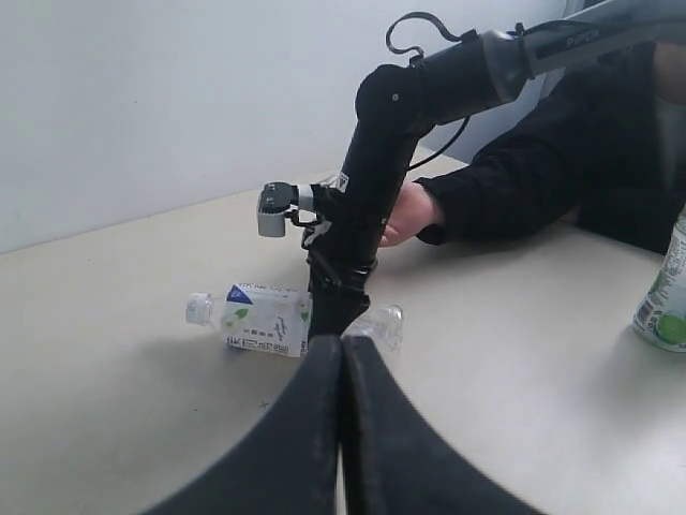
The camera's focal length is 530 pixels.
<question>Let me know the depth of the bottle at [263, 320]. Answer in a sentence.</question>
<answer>The range from the camera to the bottle at [263, 320] is 49.7 cm.</answer>
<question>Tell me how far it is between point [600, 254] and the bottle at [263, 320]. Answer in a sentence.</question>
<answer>Going straight from point [600, 254] to the bottle at [263, 320] covers 51.0 cm.</answer>
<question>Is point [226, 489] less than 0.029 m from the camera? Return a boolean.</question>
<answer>false</answer>
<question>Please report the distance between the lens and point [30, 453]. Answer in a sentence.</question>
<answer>Along the camera's viewing axis, point [30, 453] is 40.0 cm out.</answer>
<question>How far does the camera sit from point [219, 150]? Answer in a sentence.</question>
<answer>Point [219, 150] sits 78.9 cm from the camera.</answer>
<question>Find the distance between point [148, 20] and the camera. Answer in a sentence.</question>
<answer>Seen from the camera, point [148, 20] lies at a depth of 63.9 cm.</answer>
